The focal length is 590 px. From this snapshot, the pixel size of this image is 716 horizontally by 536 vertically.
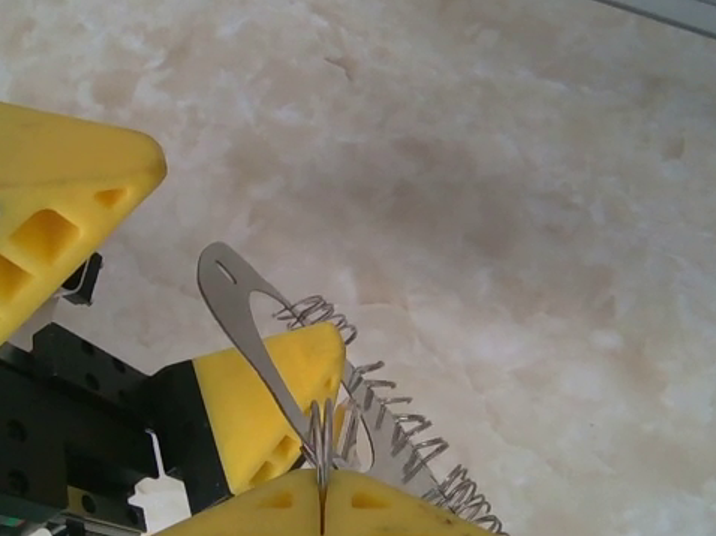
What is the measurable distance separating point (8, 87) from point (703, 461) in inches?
21.88

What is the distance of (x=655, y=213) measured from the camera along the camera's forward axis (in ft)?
1.237

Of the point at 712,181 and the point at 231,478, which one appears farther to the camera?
the point at 712,181

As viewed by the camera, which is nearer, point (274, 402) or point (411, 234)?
point (274, 402)

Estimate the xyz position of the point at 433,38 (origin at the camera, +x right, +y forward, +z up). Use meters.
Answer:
(0.053, 0.426, 0.164)

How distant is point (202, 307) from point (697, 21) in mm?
386

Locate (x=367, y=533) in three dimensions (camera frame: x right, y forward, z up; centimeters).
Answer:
(0.1, 7.0, -3.2)

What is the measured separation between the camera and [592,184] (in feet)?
1.266

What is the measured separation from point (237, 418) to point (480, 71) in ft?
1.023

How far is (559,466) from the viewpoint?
34.6 centimetres

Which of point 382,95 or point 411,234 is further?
point 382,95

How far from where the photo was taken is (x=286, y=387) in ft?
0.651

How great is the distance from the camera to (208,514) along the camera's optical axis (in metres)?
0.074

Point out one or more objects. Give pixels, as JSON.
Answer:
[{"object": "keyring", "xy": [243, 306]}]

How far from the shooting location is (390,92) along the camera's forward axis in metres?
0.419

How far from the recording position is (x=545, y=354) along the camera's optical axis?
36.3cm

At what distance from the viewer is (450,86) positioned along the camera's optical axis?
1.362ft

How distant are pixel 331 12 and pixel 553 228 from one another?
227 mm
